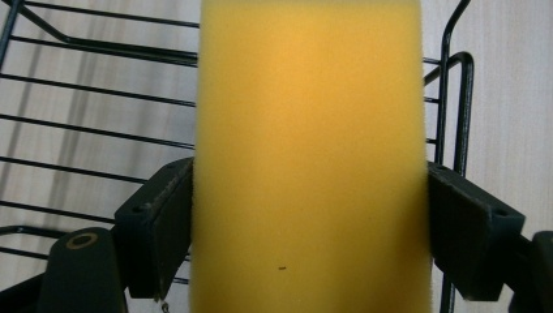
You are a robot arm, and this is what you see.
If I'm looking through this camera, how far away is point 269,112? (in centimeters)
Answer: 7.2 centimeters
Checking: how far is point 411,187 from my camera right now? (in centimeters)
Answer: 7.7 centimeters
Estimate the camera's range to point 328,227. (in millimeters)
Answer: 71 millimeters
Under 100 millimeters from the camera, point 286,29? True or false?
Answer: True
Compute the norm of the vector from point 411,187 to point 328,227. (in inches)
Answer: 1.0 inches
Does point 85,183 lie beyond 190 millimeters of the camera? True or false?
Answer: False
